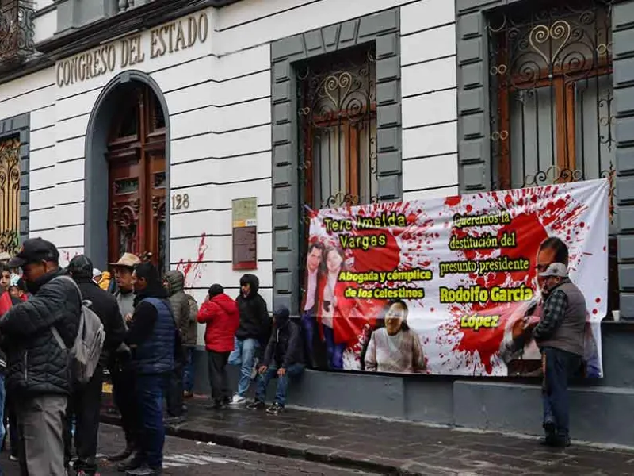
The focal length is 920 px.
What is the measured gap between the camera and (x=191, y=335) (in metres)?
12.7

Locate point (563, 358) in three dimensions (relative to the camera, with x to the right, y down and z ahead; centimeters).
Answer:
(238, 117, 900)

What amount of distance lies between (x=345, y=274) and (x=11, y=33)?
9501 mm

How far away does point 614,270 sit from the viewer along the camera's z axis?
9.54m

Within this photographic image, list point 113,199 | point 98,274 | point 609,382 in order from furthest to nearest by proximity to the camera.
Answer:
point 113,199
point 98,274
point 609,382

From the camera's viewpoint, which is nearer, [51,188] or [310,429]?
[310,429]

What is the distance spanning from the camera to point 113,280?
11.4m

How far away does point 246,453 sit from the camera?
940 cm

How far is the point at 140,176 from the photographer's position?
14.9 m

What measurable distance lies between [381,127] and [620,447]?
470cm

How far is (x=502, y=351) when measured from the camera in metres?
9.98

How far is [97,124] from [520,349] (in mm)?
8468

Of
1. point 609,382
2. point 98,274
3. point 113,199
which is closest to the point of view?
point 609,382

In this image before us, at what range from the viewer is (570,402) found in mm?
9450

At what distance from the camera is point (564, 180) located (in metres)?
10.1

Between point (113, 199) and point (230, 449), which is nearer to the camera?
point (230, 449)

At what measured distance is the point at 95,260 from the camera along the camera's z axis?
50.2 feet

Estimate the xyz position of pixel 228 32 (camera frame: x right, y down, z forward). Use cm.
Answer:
(-128, -298, 1336)

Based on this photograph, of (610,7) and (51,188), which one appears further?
(51,188)

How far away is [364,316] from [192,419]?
243cm

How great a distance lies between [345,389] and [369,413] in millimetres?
468

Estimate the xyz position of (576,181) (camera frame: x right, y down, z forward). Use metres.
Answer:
(2.77, -0.60, 9.97)

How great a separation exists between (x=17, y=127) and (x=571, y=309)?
39.3ft
